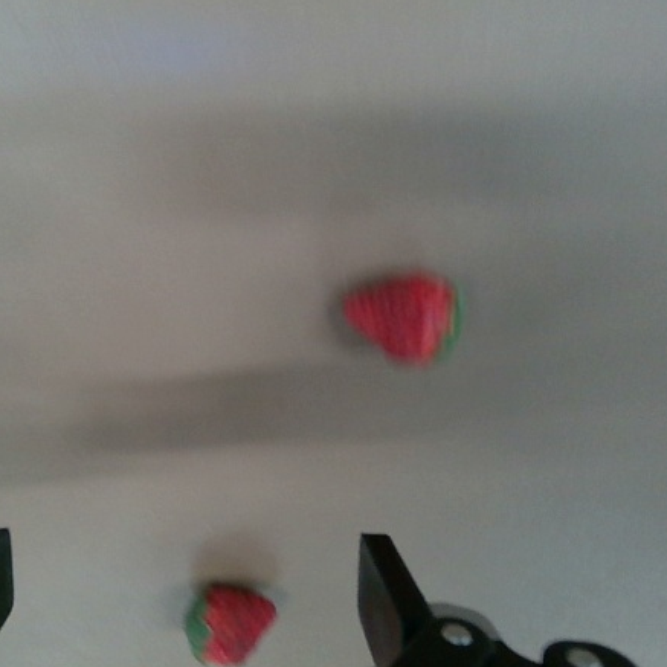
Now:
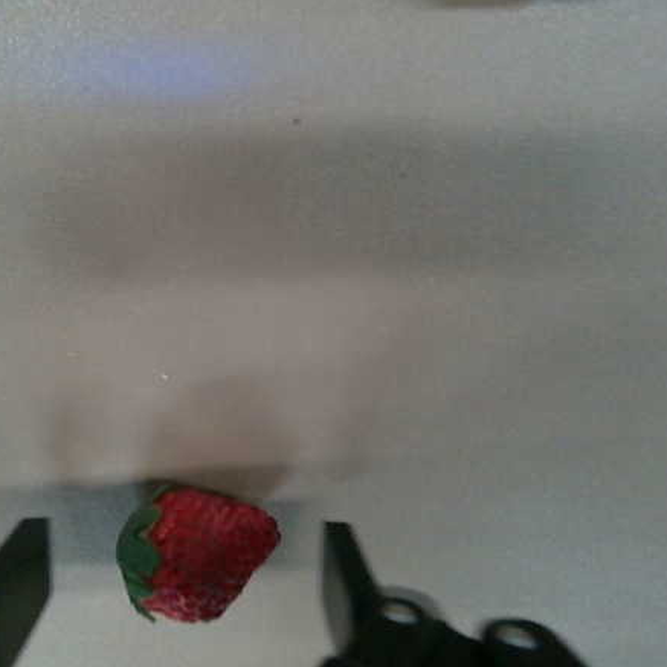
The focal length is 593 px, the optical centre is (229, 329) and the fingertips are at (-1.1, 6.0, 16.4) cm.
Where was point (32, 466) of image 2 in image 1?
[135, 577]
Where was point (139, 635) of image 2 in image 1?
out of view
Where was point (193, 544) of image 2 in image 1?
[228, 623]
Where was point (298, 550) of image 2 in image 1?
[289, 622]
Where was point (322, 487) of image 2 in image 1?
[301, 585]
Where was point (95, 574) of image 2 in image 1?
[172, 641]
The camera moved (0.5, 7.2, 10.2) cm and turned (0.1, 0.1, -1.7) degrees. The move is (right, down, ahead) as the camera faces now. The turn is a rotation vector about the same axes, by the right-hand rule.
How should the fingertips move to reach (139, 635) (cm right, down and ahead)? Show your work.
In image 1: out of view, so can't triangulate
Depth by eye: about 17.1 cm
Right of the camera = (x - centre x) * depth / focal length = (139 - 229) * 17.1 / 593 = -2.6 cm
Down from the camera = (y - centre y) * depth / focal length = (635 - 329) * 17.1 / 593 = 8.8 cm
Offset = (right, down, depth) - fingertips = (-2.6, 8.8, 17.1) - (-1.1, 6.0, 16.4) = (-1.5, 2.8, 0.7) cm
Between the fingers? no
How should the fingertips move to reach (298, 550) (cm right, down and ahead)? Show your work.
In image 1: (289, 622)
Lens distortion: small
With the camera's turn undone = (289, 622) rotated by (-0.1, -0.1, 1.7) degrees = (279, 625)
Disparity in y = 625 - 550 = 75 px
Pixels from centre = 625 - 329 = 296 px
Depth = (focal length * move down - pixels from centre * move ahead) / disparity = (593 * 7.2 - 296 * 10.2) / 75 = (4269.6 - 3019.2) / 75 = 1250.4 / 75 = 16.7 cm
Right of the camera = (x - centre x) * depth / focal length = (298 - 229) * 16.7 / 593 = 1.9 cm
Down from the camera = (y - centre y) * depth / focal length = (550 - 329) * 16.7 / 593 = 6.2 cm
Offset = (right, down, depth) - fingertips = (1.9, 6.2, 16.7) - (-1.1, 6.0, 16.4) = (3.0, 0.2, 0.3) cm
Between the fingers? maybe
